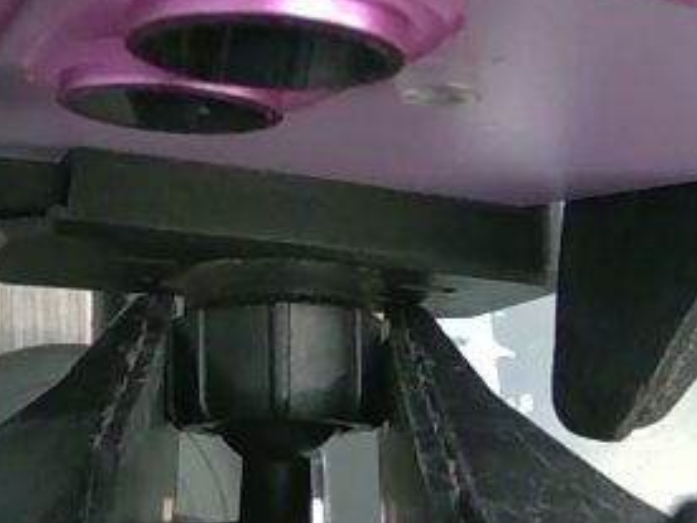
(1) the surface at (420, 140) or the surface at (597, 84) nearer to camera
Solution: The surface at (597, 84)
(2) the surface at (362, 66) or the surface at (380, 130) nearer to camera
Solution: The surface at (362, 66)
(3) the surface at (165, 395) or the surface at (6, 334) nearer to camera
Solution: The surface at (165, 395)
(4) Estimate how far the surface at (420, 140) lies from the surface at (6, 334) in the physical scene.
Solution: 253 millimeters
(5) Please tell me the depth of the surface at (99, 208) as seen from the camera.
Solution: 107 millimeters
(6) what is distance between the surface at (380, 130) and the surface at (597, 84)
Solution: 23 millimeters
